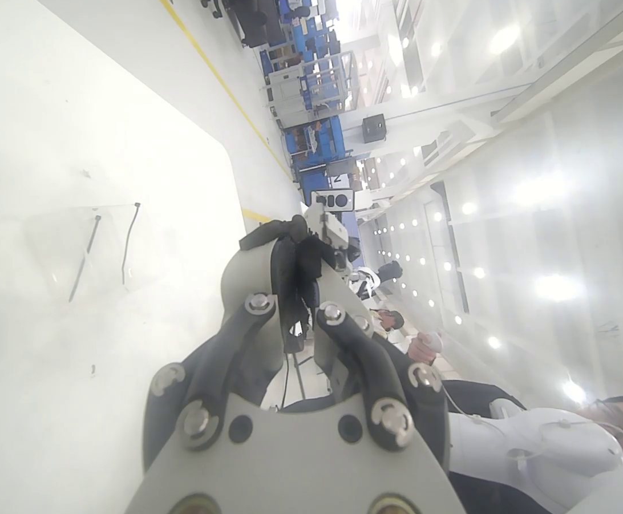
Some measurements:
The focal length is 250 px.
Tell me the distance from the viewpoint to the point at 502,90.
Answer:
428.4 centimetres, roughly.
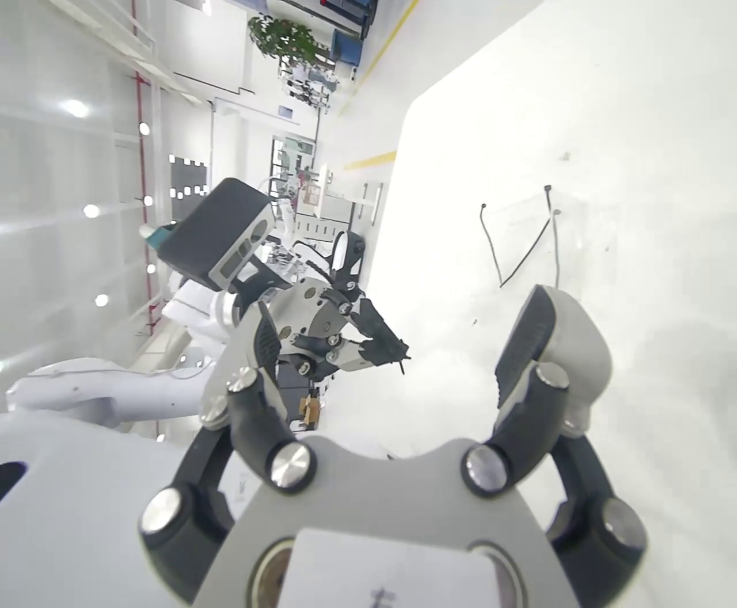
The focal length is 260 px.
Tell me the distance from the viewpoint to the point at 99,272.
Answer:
486.8 centimetres, roughly.
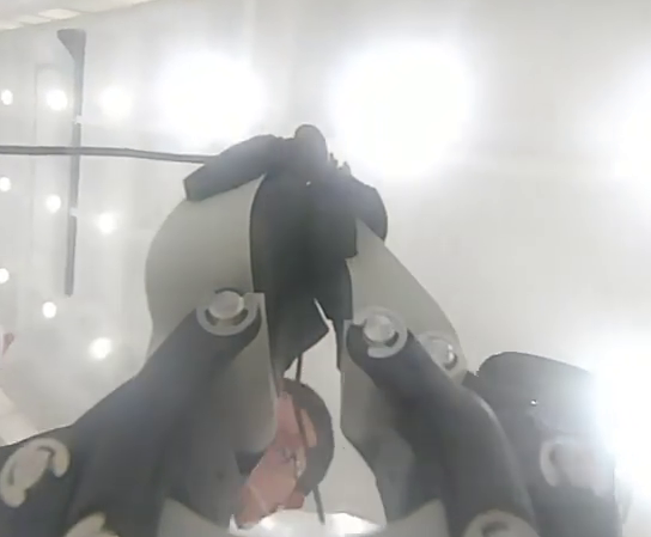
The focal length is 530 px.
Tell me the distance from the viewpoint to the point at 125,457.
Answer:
7.4 centimetres, roughly.
